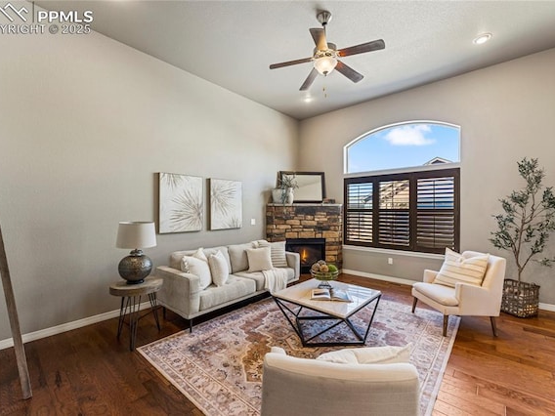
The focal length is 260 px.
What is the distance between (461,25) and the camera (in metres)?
2.93

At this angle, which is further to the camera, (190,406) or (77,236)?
(77,236)

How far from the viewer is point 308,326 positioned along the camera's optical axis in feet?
9.82

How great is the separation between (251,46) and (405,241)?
13.4ft

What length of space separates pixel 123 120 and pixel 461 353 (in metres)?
4.69

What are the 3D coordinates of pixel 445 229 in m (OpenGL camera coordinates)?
(2.84, -0.37, -4.27)

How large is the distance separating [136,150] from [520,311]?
5448 mm

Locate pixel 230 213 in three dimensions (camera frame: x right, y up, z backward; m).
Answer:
(-0.85, -0.10, -4.69)

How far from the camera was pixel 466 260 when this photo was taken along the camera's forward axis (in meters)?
3.09

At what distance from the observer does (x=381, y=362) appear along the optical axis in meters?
1.11

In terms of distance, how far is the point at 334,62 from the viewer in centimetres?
261

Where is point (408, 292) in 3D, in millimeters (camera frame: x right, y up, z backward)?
(2180, -1398, -4194)

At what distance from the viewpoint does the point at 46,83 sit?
2.85m

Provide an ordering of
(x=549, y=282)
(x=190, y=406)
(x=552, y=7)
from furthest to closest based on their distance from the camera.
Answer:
(x=549, y=282) → (x=552, y=7) → (x=190, y=406)

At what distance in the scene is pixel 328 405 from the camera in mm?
916

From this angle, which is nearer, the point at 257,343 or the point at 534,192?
the point at 257,343

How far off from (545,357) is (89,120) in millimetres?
5429

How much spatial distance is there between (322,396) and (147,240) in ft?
8.12

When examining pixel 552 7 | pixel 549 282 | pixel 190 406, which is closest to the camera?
pixel 190 406

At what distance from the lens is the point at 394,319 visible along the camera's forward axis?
10.4 feet

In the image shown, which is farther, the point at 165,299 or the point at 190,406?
the point at 165,299

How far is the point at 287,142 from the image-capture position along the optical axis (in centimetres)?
604

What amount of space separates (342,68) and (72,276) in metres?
3.91
